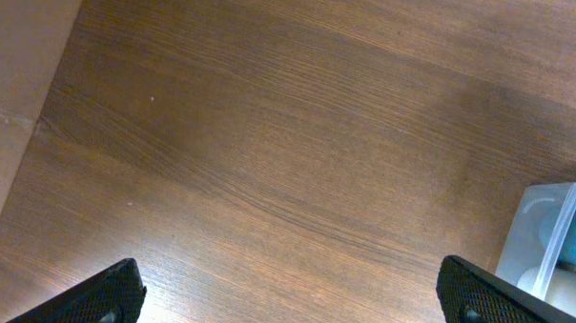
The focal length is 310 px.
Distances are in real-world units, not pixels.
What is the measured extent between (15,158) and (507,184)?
0.711 meters

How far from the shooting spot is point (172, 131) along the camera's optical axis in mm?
457

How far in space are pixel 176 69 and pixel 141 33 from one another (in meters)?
0.083

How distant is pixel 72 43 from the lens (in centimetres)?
49.0

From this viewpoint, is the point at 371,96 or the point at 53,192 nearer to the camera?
the point at 371,96

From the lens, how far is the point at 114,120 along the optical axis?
0.471 meters

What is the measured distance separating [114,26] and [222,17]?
17.3cm

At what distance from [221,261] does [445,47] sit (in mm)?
426

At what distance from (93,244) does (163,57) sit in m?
0.298

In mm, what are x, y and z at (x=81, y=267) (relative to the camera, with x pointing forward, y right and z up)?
(463, -309, -158)

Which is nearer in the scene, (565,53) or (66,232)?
(565,53)

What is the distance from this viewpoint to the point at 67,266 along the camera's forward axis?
466mm

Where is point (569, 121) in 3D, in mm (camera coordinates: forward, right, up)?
(385, 360, 51)

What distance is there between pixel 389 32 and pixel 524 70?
0.597 feet

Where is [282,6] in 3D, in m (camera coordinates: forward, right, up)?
(0.448, -0.008, 0.225)

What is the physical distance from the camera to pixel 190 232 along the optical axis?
443 mm

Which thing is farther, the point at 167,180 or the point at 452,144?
the point at 167,180

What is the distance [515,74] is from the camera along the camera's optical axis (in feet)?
1.305

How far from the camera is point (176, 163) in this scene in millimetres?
453

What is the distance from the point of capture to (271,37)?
0.447 metres

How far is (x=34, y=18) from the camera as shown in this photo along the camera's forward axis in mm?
446
